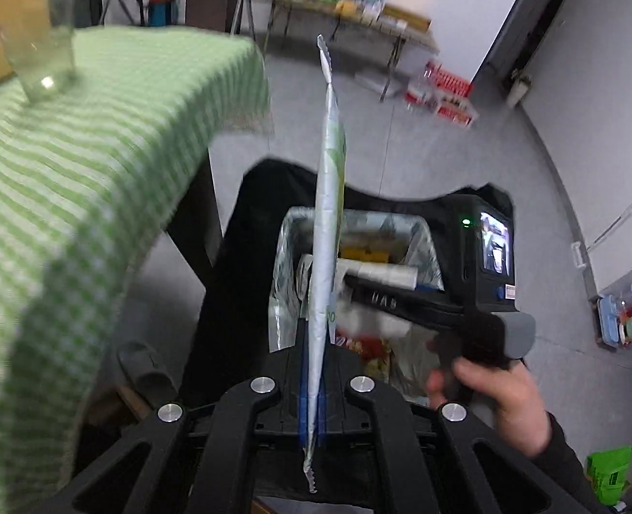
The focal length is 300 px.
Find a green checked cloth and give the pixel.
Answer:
[48, 178]

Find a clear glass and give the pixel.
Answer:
[43, 57]

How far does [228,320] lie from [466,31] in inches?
86.89

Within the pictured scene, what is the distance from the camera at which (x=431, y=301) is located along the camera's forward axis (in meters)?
0.190

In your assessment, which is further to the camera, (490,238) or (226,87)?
(226,87)

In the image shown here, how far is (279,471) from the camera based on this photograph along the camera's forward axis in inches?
12.26

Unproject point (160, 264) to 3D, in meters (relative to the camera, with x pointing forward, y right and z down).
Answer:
(0.872, -0.500, 0.026)

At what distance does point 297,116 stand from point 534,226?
4.847 feet

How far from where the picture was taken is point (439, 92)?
1.683m

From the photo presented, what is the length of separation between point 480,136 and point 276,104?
142.3cm

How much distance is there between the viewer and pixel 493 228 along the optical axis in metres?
0.180

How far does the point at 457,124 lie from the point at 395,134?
0.643 metres

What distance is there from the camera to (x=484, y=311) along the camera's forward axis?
16.2 centimetres

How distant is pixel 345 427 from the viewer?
7.1 centimetres

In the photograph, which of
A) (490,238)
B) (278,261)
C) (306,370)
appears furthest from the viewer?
(278,261)

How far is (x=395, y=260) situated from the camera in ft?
1.488

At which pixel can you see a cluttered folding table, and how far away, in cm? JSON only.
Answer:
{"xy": [353, 18], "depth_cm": 122.2}

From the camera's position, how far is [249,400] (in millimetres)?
75

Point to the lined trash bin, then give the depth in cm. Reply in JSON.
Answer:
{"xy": [425, 236], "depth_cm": 38.8}

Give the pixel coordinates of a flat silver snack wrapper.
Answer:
(331, 197)

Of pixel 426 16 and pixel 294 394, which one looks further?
pixel 426 16

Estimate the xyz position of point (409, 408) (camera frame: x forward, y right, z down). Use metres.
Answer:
(0.070, 0.025, 0.041)
